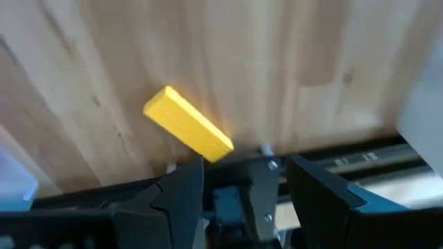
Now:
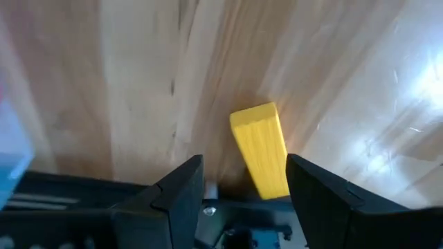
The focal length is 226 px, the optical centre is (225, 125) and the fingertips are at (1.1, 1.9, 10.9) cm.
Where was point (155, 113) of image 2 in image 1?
[97, 123]
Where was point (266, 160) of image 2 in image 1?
[186, 128]
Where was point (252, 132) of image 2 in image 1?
[159, 111]
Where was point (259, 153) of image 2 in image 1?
[176, 125]
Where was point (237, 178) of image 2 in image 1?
[186, 153]
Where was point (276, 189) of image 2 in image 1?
[214, 149]
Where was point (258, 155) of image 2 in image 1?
[177, 127]
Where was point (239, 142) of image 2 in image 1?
[156, 121]
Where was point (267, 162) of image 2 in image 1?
[188, 130]
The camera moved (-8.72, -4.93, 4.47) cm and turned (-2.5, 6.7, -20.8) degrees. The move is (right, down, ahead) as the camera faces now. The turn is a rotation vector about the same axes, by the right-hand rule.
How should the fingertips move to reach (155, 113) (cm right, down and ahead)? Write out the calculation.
In image 1: (97, 123)
Lens distortion: small
With the camera's turn undone = (97, 123) rotated by (2.5, -6.7, 20.8) degrees = (71, 59)
Disparity in x = 71 - 155 = -84 px
Pixels from centre = 71 - 225 = -154 px
Depth = (focal length * move right - pixels from centre * move ahead) / disparity = (226 * (-8.72) - (-154) * 4.47) / (-84) = (-1970.72 - (-688.38)) / (-84) = -1282.34 / (-84) = 15.3 cm
Right of the camera = (x - centre x) * depth / focal length = (155 - 225) * 15.3 / 226 = -4.7 cm
Down from the camera = (y - centre y) * depth / focal length = (113 - 125) * 15.3 / 226 = -0.8 cm
From the fingertips = (right, down, depth) - fingertips = (-4.7, -0.8, 15.3) - (1.1, 1.9, 10.9) = (-5.8, -2.7, 4.4) cm
Between the fingers? no
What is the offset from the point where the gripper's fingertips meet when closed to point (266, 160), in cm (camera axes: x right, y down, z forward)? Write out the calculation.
In image 1: (186, 128)
Lens distortion: small
With the camera's turn undone = (186, 128) rotated by (2.5, -6.7, 20.8) degrees = (162, 99)
Disparity in x = 162 - 266 = -104 px
Pixels from centre = 162 - 225 = -63 px
Depth = (focal length * move right - pixels from centre * move ahead) / disparity = (226 * (-8.72) - (-63) * 4.47) / (-104) = (-1970.72 - (-281.61)) / (-104) = -1689.11 / (-104) = 16.2 cm
Right of the camera = (x - centre x) * depth / focal length = (266 - 225) * 16.2 / 226 = 2.9 cm
Down from the camera = (y - centre y) * depth / focal length = (160 - 125) * 16.2 / 226 = 2.5 cm
From the fingertips = (right, down, depth) - fingertips = (2.9, 2.5, 16.2) - (1.1, 1.9, 10.9) = (1.8, 0.6, 5.3) cm
Between the fingers? no
